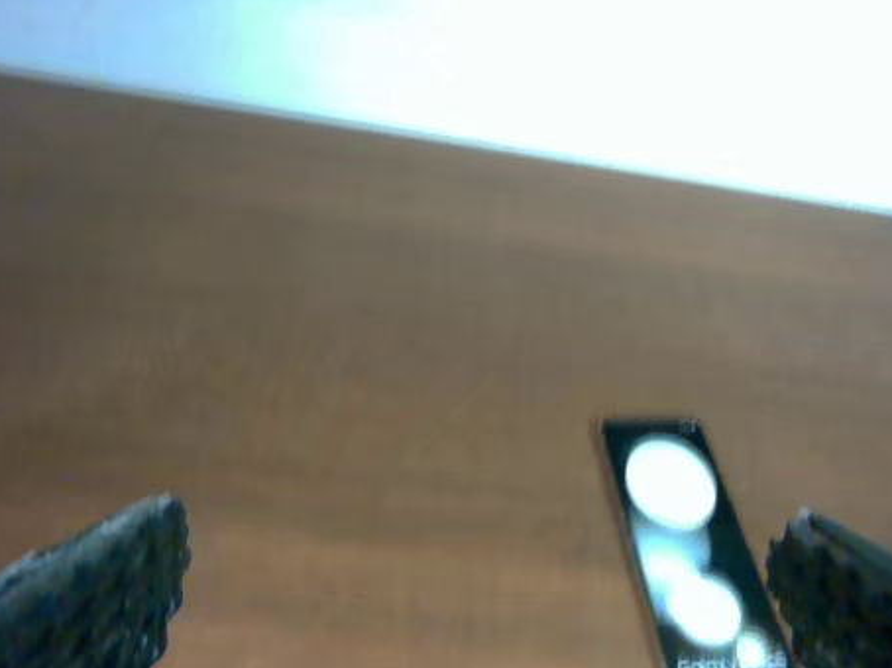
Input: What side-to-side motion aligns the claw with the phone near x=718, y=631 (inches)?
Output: Right 4.6 inches
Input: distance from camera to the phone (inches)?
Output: 12.9 inches
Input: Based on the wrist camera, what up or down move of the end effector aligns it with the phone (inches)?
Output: Down 8.6 inches
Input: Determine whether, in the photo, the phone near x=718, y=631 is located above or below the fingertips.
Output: Below
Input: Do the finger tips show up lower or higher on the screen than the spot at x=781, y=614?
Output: Higher
